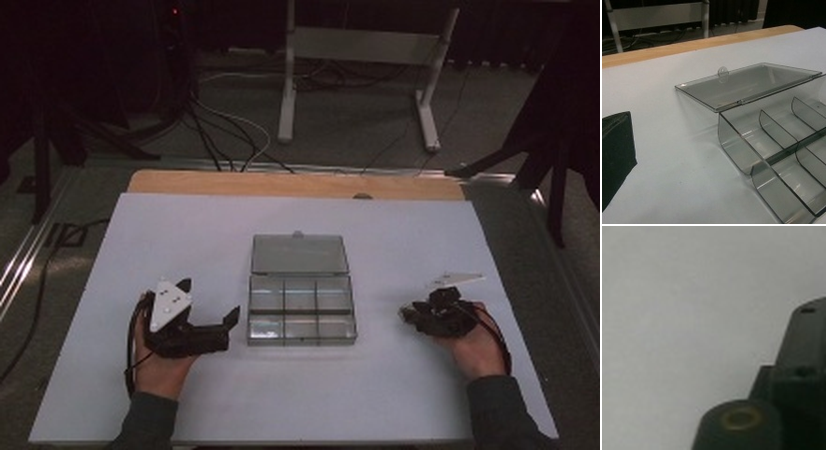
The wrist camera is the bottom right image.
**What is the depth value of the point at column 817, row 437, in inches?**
About 2.9 inches.

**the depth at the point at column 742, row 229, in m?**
About 0.136 meters.

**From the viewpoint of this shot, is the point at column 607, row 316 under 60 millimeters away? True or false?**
False.

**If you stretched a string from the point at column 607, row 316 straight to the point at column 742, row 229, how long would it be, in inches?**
About 1.6 inches.

